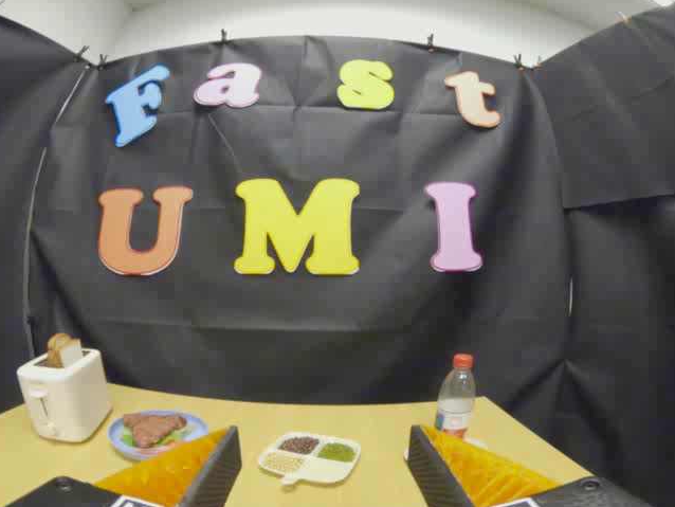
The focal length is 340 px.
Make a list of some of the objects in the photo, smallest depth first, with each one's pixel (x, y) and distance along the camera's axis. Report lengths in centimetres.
1. white divided plate: [314, 469]; 47.2 cm
2. bread slice: [62, 349]; 48.3 cm
3. plastic water bottle: [456, 396]; 48.4 cm
4. brown steak: [147, 430]; 51.1 cm
5. orange foam letter: [115, 252]; 88.4 cm
6. blue foam letter: [130, 101]; 91.5 cm
7. pink foam letter: [234, 85]; 96.9 cm
8. yellow foam letter: [324, 220]; 97.7 cm
9. pink foam letter: [455, 252]; 98.3 cm
10. yellow foam letter: [364, 86]; 101.4 cm
11. orange foam letter: [470, 92]; 103.1 cm

